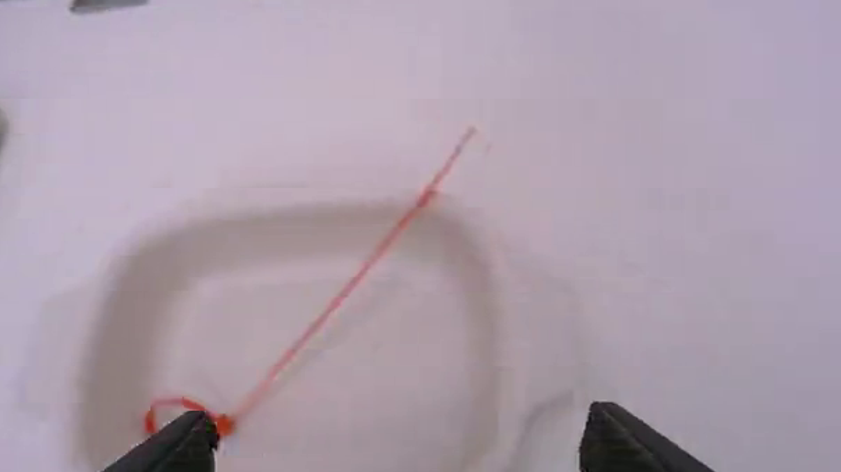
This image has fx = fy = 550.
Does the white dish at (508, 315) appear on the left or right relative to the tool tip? I'd say right.
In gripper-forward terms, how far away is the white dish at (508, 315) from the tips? 12.2 centimetres or so.
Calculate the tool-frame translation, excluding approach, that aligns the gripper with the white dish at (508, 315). You'd move 4.5 centimetres to the right and 5.6 centimetres down.
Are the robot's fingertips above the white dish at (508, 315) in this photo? No.
